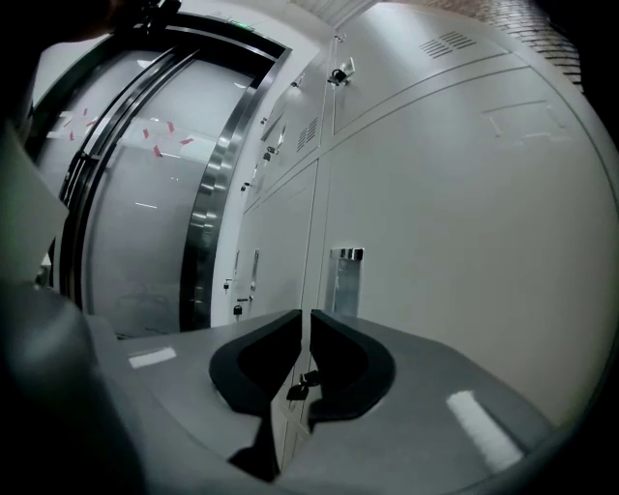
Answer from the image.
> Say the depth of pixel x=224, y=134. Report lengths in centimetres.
About 82 cm
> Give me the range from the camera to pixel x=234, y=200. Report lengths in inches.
About 27 in
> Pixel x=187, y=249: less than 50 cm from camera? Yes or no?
No
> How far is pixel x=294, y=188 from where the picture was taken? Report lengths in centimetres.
About 28 cm
